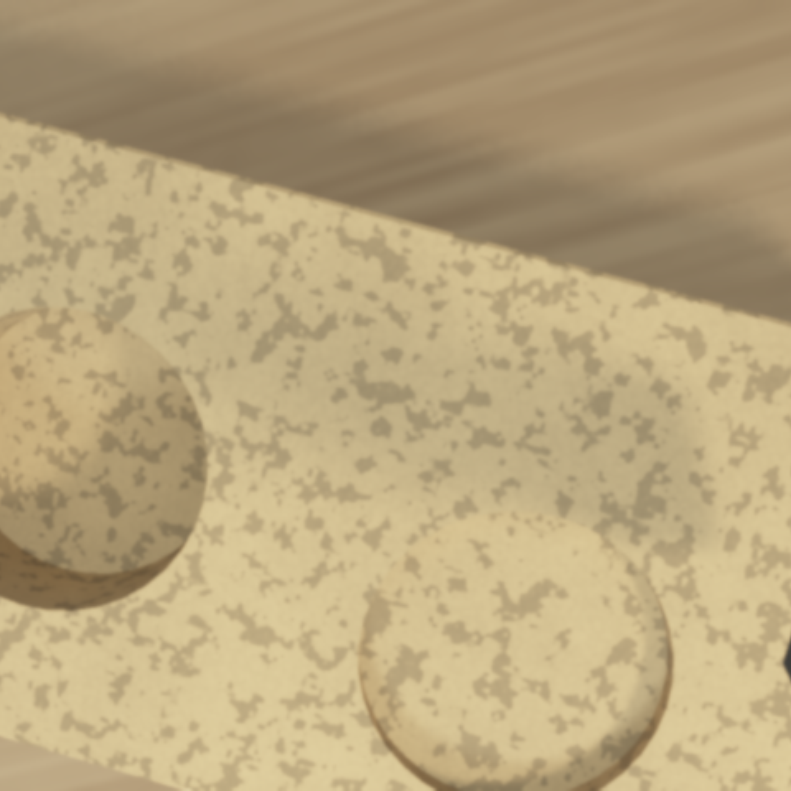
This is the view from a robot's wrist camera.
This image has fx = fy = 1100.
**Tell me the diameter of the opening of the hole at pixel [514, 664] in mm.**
roughly 37mm

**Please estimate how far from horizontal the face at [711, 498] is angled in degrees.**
roughly 0 deg

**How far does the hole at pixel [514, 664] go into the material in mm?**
roughly 3mm

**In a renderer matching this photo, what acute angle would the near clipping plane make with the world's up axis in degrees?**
roughly 83 deg

